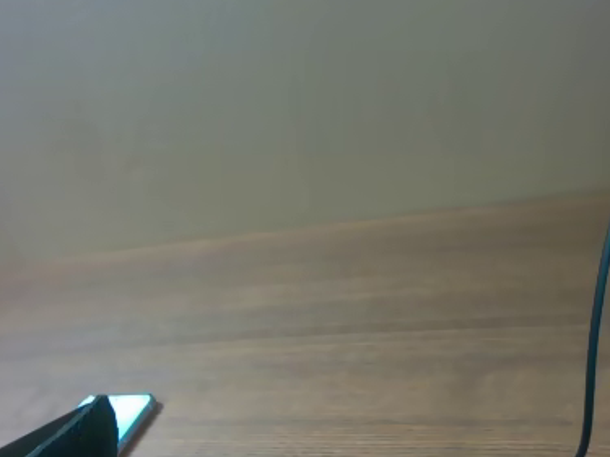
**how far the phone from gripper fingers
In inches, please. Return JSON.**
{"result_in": 14.1}

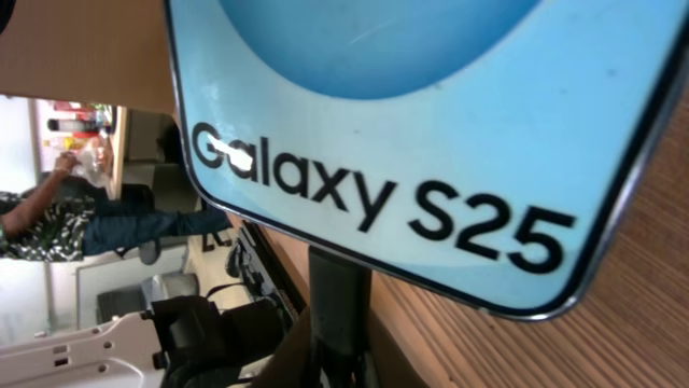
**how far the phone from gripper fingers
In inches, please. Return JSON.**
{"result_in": 2.7}

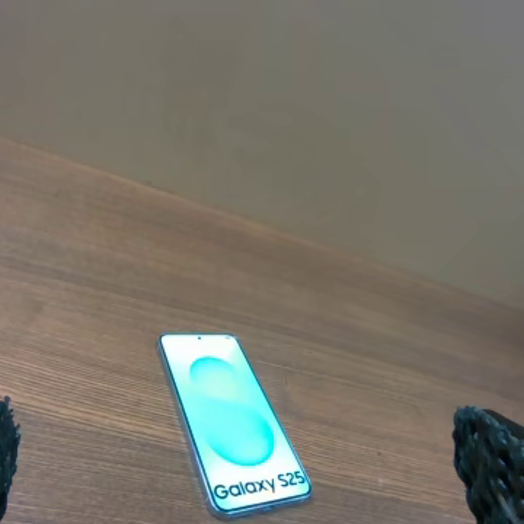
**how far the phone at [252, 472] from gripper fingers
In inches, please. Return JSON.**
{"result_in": 8.6}

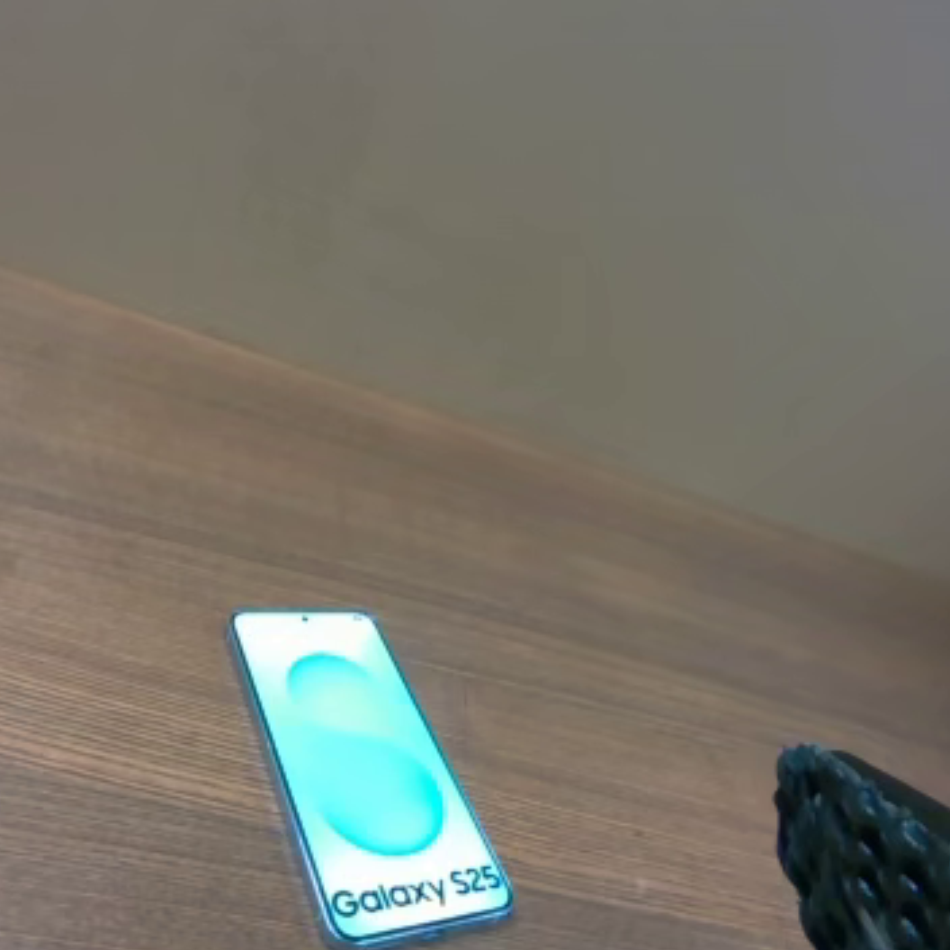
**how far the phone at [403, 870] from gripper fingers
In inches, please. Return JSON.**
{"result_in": 8.6}

